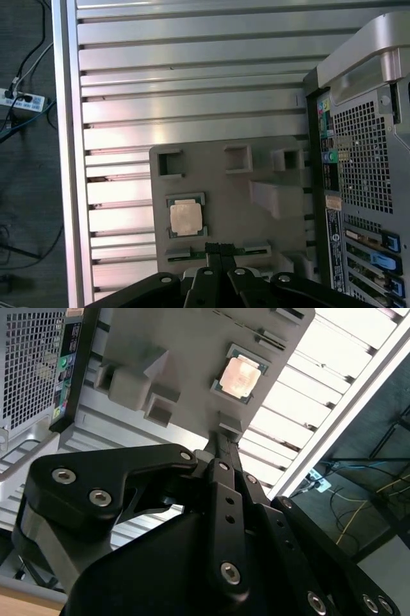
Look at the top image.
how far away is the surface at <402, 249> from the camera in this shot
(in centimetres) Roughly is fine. approximately 22 cm
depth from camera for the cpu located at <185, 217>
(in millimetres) approximately 350 mm
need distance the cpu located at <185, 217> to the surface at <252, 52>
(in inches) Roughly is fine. approximately 10 in
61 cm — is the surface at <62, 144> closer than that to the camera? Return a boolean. true
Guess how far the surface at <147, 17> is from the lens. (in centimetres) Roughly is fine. approximately 38 cm
